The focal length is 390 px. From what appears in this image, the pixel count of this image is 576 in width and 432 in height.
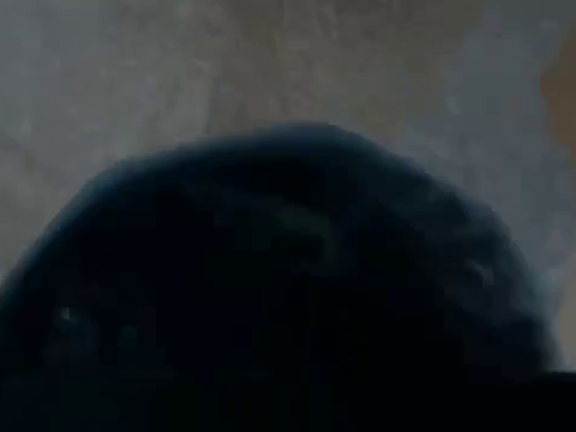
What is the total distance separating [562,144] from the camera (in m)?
0.17

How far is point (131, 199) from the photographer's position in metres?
0.15

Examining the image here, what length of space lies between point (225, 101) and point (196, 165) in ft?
0.09

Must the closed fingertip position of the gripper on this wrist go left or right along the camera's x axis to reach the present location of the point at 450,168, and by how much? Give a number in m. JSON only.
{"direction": "right", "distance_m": 0.059}

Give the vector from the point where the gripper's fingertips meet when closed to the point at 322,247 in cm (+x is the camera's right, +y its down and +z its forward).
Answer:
(0.8, -0.6, 5.1)

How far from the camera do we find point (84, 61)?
13.7cm

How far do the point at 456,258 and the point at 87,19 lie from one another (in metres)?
0.17

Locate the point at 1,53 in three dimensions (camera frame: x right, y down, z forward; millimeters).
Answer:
(-102, -58, 134)

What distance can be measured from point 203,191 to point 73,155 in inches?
1.94

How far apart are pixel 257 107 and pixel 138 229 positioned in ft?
0.21

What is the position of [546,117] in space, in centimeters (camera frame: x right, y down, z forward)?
(10.6, -4.1, 16.2)

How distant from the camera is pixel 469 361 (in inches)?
6.68

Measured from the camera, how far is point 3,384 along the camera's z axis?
14.7cm

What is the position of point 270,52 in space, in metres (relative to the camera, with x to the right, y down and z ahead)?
(-0.007, -0.061, 0.145)

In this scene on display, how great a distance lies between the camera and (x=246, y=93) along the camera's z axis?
146 mm

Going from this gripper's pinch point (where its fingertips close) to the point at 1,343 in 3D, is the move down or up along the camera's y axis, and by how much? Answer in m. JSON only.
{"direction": "down", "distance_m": 0.031}

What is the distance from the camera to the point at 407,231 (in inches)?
6.45

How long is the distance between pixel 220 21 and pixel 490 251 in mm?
142

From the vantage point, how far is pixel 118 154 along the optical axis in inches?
5.63

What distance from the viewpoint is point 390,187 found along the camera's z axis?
0.522 ft

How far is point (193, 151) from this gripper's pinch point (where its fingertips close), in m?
0.07

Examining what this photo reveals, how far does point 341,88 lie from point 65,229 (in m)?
0.12
